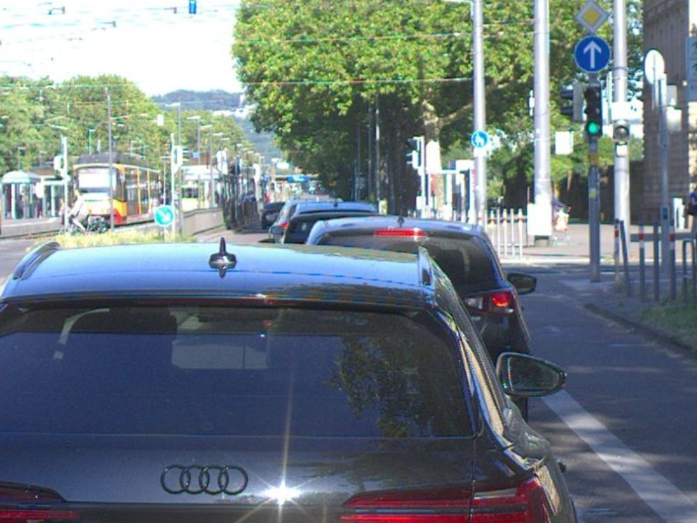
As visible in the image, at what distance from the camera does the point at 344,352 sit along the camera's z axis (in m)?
7.05

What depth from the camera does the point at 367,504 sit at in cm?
679

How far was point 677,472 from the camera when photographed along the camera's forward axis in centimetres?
1800

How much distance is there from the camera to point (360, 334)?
7218mm

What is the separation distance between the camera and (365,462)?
22.6 feet

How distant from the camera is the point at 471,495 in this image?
6.90 meters

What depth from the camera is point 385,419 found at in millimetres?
6978

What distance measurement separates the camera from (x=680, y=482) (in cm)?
1734

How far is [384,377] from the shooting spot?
7.10 metres
